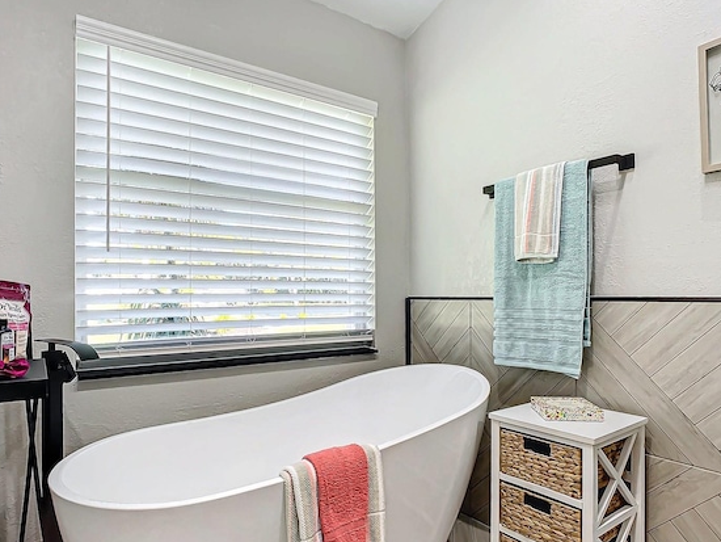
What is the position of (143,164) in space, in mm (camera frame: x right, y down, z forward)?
(-925, -450, 1947)

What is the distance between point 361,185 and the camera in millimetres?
2655

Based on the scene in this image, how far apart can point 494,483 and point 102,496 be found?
1376 mm

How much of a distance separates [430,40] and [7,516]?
298 cm

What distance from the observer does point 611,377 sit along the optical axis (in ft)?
5.71

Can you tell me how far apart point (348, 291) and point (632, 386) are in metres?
1.41

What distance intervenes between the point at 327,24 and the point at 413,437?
2.19 meters

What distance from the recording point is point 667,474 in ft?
5.13

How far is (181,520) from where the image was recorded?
1107 mm

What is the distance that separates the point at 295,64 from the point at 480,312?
159 cm

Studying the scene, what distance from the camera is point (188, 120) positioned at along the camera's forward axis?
81.4 inches

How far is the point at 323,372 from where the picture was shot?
2.41 metres

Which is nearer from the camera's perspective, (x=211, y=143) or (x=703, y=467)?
(x=703, y=467)

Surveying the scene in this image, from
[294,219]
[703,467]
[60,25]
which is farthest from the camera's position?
[294,219]

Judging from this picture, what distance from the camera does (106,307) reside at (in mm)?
1850

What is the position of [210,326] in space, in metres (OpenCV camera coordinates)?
(-0.69, 0.25, 2.08)

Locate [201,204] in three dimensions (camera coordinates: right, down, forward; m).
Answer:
(-0.73, -0.30, 2.08)

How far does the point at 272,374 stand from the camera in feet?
7.33

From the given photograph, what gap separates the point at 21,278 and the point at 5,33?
91cm

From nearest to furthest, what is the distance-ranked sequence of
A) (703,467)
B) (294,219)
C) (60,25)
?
1. (703,467)
2. (60,25)
3. (294,219)

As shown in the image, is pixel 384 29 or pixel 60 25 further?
pixel 384 29

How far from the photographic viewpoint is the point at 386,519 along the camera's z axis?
1.45 metres

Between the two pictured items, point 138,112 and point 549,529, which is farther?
point 138,112
